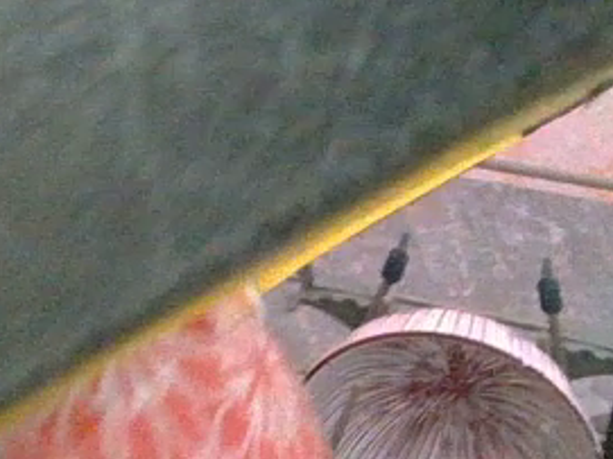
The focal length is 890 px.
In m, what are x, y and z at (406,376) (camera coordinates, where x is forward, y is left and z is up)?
(0.362, -0.039, -0.057)

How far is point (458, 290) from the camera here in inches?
20.56

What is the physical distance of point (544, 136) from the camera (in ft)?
2.084

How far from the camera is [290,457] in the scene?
78 millimetres

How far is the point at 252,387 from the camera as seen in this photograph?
3.02 inches

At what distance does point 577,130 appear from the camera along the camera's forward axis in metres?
0.624

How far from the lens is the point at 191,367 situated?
7.1 centimetres

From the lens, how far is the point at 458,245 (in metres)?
0.552

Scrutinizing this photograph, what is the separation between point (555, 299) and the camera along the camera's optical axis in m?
0.365

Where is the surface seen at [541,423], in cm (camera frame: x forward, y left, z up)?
(32.6, -8.3, -6.8)

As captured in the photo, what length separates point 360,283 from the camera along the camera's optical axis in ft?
1.718
